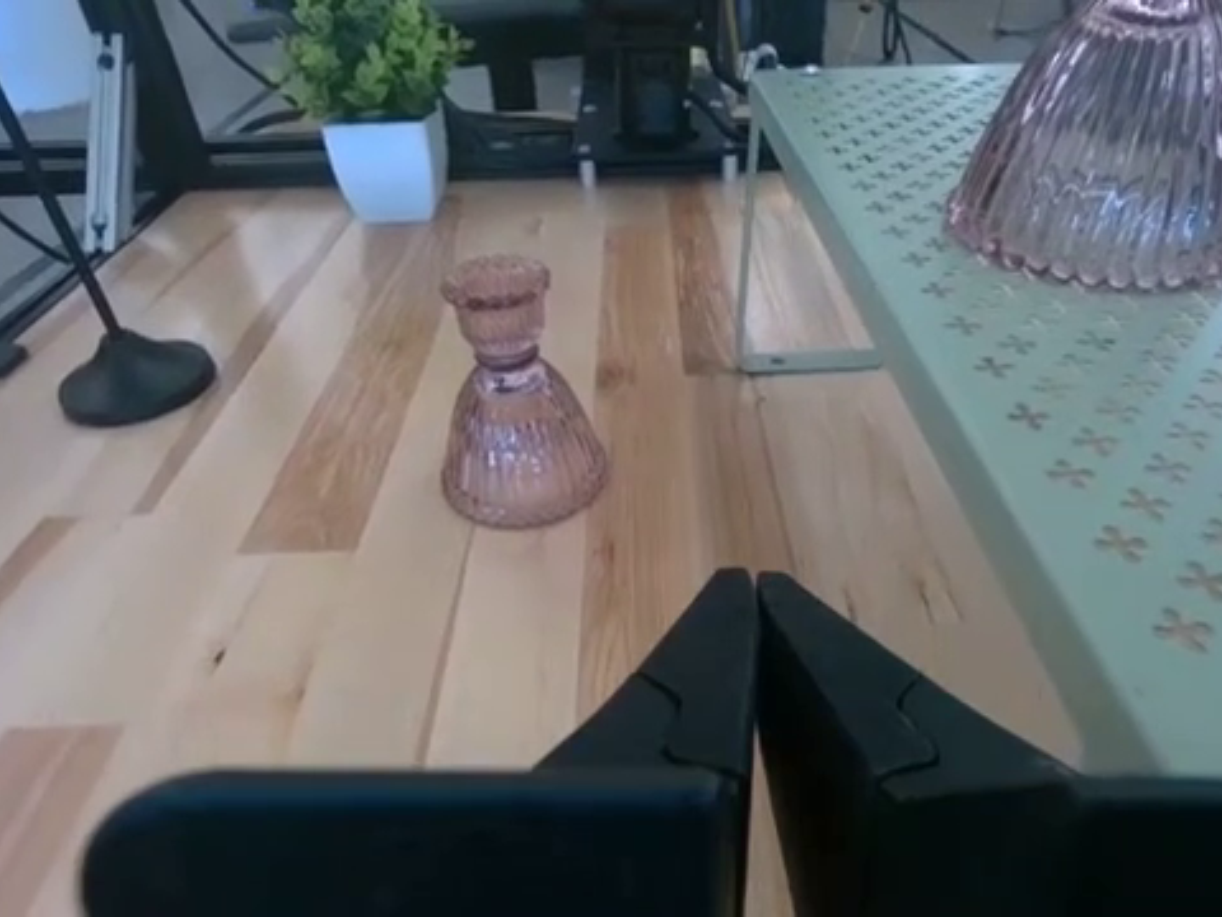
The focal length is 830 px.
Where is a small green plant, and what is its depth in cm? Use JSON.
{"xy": [372, 49], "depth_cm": 48.9}
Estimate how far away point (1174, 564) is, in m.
0.114
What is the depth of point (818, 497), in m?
0.334
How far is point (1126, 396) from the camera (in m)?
0.147
